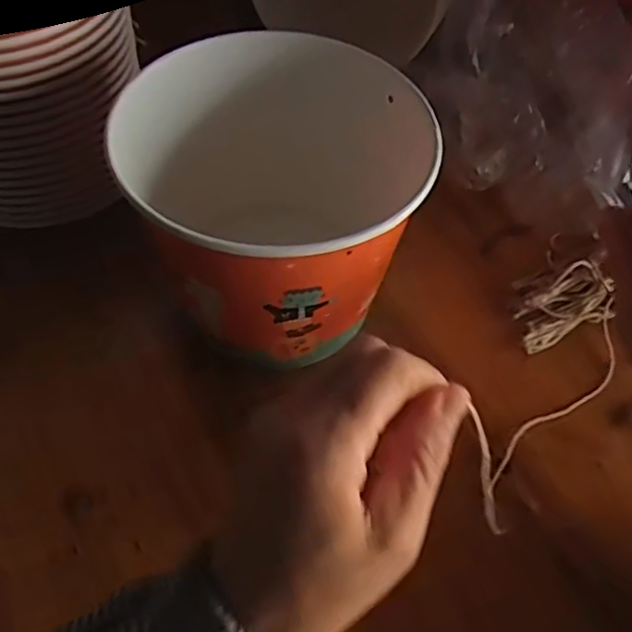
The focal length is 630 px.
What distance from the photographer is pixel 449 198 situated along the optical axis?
0.468 metres

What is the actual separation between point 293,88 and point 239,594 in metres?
0.266

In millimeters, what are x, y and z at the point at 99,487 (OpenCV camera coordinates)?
(-117, 93, 340)

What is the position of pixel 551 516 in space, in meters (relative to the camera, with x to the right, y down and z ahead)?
(0.131, 0.111, 0.350)

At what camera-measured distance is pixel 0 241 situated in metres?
0.435

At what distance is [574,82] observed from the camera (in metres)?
0.412

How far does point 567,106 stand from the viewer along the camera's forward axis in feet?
1.383

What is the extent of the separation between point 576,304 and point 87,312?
32.0cm

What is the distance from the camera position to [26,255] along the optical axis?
432mm

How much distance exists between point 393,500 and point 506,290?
26.7cm

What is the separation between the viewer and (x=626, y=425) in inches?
14.94

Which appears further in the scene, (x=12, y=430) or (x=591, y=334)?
(x=591, y=334)

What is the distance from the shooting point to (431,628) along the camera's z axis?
0.306 meters

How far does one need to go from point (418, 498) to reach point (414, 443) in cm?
1.8

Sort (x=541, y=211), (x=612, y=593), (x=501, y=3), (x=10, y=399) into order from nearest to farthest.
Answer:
(x=612, y=593), (x=10, y=399), (x=501, y=3), (x=541, y=211)

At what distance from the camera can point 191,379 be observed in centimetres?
38.6

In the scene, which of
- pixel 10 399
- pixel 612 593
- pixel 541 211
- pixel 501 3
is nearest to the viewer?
pixel 612 593

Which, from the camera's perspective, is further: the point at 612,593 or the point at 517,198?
the point at 517,198

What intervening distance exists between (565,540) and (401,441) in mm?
188

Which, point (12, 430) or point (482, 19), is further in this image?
point (482, 19)

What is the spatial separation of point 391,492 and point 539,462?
19.3 cm

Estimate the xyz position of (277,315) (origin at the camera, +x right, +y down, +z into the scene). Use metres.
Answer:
(-0.020, 0.000, 0.329)

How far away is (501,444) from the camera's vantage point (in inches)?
14.51
